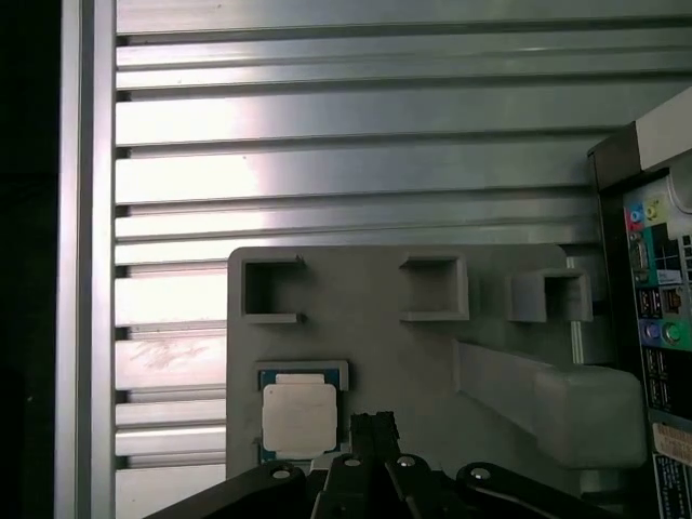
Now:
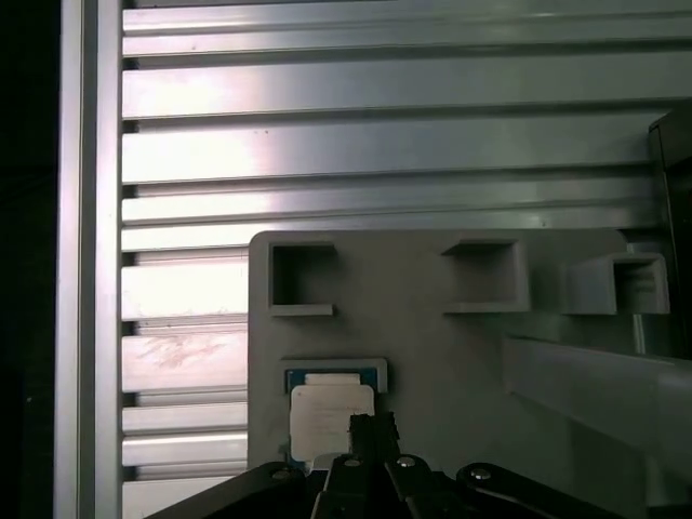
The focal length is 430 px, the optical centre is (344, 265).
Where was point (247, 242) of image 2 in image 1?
[227, 257]
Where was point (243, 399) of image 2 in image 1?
[222, 396]
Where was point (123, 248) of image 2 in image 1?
[117, 261]
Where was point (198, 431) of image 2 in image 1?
[183, 425]
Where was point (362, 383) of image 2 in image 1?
[326, 382]
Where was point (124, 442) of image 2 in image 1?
[117, 435]
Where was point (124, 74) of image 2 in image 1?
[118, 105]
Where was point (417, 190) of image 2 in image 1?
[379, 210]
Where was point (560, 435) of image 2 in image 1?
[504, 428]
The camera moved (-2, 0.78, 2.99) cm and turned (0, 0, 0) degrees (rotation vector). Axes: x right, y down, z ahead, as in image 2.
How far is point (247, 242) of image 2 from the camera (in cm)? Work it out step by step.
Match in image 1: (227, 257)
Lens distortion: small
Corrected for the turn = (227, 257) rotated by (0, 0, 0) degrees = (227, 257)
Parallax in x = 227 - 247 = -20 px
Pixels from centre = 227 - 344 = -117 px
Depth = (focal length * move right - pixels from centre * move ahead) / parallax = (430 * (-2) - (-117) * 2.99) / (-20) = (-860 - (-349.83)) / (-20) = -510.17 / (-20) = 25.5 cm
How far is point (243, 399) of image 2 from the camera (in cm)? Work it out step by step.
Match in image 1: (222, 396)
Lens distortion: small
Corrected for the turn = (222, 396) rotated by (0, 0, 0) degrees = (222, 396)
Parallax in x = 222 - 243 = -21 px
Pixels from centre = 222 - 344 = -122 px
Depth = (focal length * move right - pixels from centre * move ahead) / parallax = (430 * (-2) - (-122) * 2.99) / (-21) = (-860 - (-364.78)) / (-21) = -495.22 / (-21) = 23.6 cm
